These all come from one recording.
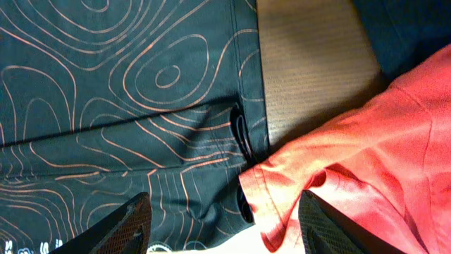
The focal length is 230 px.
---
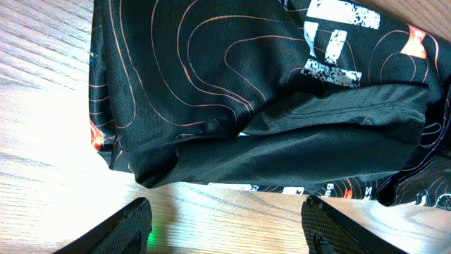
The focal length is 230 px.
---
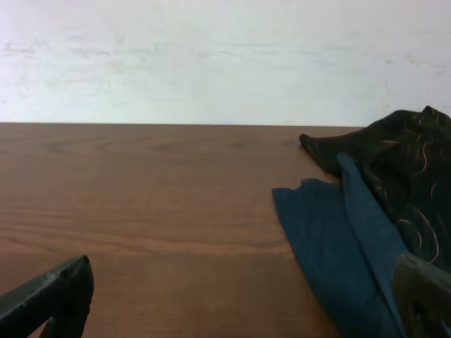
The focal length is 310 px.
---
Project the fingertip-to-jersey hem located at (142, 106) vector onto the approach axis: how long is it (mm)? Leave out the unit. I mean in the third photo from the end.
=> 131
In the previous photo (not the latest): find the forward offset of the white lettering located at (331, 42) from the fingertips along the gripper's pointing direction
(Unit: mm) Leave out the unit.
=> 101
